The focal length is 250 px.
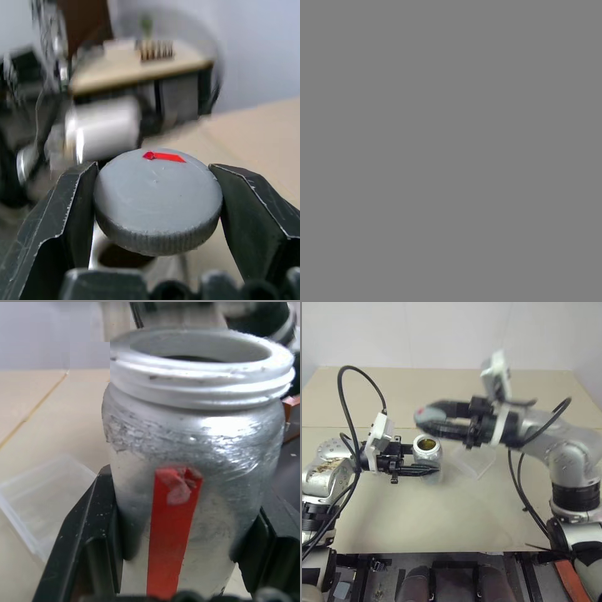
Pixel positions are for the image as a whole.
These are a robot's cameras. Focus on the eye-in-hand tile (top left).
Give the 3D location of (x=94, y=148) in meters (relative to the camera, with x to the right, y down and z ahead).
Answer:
(-0.033, -0.001, 0.144)

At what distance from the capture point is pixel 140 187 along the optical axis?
0.089 m

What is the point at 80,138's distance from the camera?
0.466 ft

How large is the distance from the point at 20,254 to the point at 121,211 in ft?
0.106

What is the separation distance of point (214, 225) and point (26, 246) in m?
0.057

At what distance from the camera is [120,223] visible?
76 mm

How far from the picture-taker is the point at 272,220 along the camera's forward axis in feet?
0.213

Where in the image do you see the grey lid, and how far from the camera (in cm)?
(157, 197), 8.6 cm

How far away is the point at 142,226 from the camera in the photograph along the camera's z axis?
0.075m

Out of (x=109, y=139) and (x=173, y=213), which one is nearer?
(x=173, y=213)

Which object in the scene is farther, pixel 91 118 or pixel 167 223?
pixel 91 118

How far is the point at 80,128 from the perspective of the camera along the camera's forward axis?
0.469 ft

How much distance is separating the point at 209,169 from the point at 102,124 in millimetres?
69

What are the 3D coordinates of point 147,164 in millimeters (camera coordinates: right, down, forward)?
(-1, 6, 101)

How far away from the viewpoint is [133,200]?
84mm

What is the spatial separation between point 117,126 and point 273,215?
9.7cm

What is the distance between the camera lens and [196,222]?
0.254 ft

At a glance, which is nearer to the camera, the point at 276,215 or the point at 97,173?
the point at 276,215
